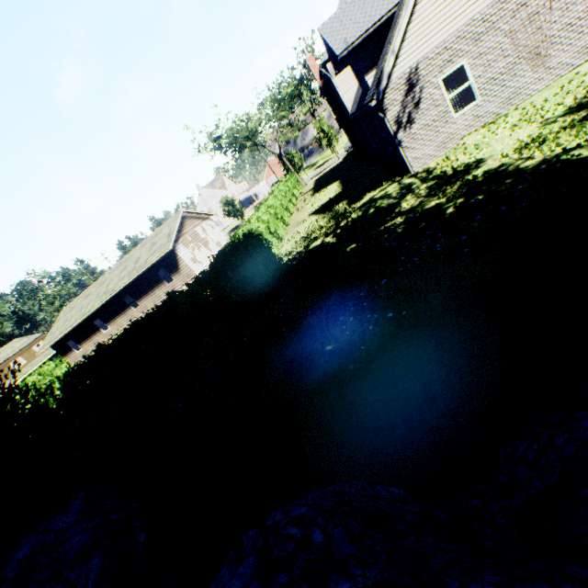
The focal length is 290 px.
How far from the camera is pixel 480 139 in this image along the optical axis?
10.4 m

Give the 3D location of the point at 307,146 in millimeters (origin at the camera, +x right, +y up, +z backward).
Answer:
(3180, 35203, -70188)

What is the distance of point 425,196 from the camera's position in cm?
1014

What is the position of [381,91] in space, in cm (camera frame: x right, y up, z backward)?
(330, 762, -1105)

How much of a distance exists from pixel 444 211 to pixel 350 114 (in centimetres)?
1422

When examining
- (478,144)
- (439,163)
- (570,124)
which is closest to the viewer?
(570,124)

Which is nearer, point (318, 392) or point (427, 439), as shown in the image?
point (427, 439)

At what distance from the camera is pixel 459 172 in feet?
32.3

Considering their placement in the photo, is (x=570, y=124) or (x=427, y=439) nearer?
(x=427, y=439)

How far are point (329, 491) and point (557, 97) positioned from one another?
13.2 meters

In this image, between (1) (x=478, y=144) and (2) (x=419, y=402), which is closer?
(2) (x=419, y=402)

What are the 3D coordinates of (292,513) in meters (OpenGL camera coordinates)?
(-0.01, -1.50, -2.02)

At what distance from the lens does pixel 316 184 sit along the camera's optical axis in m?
33.8

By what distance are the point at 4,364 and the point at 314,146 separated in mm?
77436

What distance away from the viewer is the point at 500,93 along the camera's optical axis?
1112 centimetres

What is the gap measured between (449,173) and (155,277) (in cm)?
2510

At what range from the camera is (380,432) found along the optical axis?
4223 millimetres

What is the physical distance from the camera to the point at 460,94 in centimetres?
1153

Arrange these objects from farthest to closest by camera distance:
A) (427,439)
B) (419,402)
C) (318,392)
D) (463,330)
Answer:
1. (318,392)
2. (463,330)
3. (419,402)
4. (427,439)

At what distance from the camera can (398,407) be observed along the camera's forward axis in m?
4.33

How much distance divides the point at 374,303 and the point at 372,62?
441 inches

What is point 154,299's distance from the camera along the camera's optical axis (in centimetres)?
2842

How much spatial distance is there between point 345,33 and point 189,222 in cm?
2271
